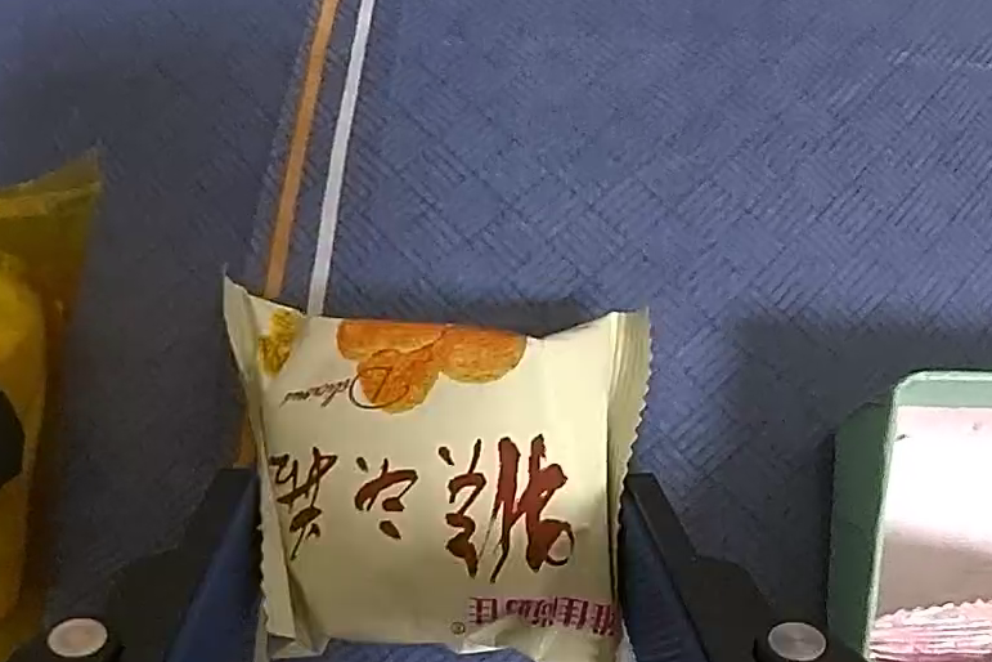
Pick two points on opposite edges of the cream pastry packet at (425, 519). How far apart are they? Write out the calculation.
Physical size ≈ 5.1 cm
Edge pixels: (417, 646), (439, 323)
Apparent size = sqrt((439 - 417)^2 + (646 - 323)^2) = 324 px
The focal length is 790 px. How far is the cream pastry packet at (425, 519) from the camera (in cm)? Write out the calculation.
Depth = focal length * physical size / apparent size = 790 * 5.1 / 324 = 12.4 cm
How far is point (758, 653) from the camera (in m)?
0.073
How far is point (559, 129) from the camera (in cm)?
16.7
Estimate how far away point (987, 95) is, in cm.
15.3
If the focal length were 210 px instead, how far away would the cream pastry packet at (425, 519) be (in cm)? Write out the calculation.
Depth = focal length * physical size / apparent size = 210 * 5.1 / 324 = 3.3 cm
